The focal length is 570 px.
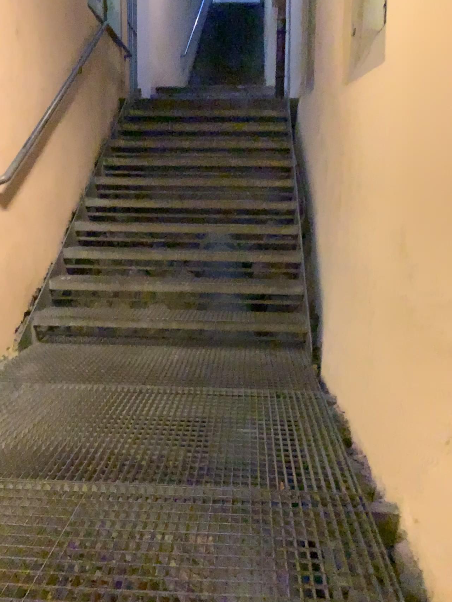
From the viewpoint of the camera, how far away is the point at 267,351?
3.10m

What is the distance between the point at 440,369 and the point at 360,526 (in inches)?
18.6

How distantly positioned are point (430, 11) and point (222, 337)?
6.98ft

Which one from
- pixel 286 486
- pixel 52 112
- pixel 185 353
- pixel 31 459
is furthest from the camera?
pixel 52 112

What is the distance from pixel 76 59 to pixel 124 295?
209 cm

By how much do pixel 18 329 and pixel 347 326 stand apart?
186 centimetres

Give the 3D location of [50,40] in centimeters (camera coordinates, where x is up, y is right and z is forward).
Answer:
(174, -117, 375)

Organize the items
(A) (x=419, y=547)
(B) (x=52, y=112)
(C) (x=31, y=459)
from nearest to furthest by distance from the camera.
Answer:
1. (A) (x=419, y=547)
2. (C) (x=31, y=459)
3. (B) (x=52, y=112)

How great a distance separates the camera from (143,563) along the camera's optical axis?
4.27 ft

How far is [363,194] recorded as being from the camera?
2471 mm

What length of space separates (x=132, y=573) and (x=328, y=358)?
1842 millimetres

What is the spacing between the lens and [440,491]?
1.33m

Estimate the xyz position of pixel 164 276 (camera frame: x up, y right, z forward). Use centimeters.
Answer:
(16, -40, 365)

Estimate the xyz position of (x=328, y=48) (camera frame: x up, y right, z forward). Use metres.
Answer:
(1.69, 0.69, 3.81)

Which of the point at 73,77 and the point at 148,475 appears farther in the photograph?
the point at 73,77

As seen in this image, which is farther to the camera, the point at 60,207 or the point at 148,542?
the point at 60,207

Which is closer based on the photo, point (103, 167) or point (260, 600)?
point (260, 600)

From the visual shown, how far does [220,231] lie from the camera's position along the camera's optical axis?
155 inches

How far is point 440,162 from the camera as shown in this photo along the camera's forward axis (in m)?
1.40

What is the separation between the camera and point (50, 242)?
3.69m

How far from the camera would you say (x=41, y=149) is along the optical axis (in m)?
3.51

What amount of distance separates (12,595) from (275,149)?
14.4 feet

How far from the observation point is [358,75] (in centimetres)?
269
